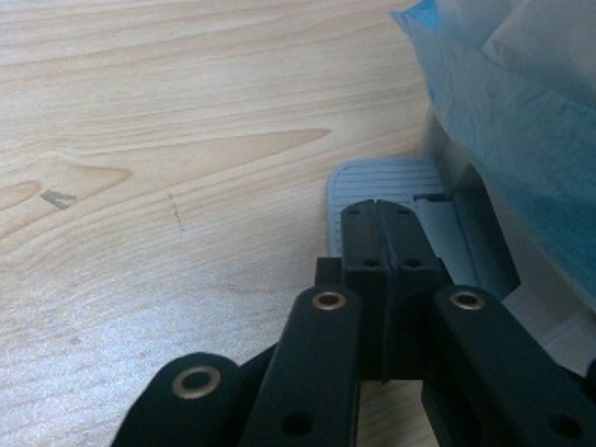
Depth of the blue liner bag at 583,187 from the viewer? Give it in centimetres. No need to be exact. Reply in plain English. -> Looks like 6 centimetres.
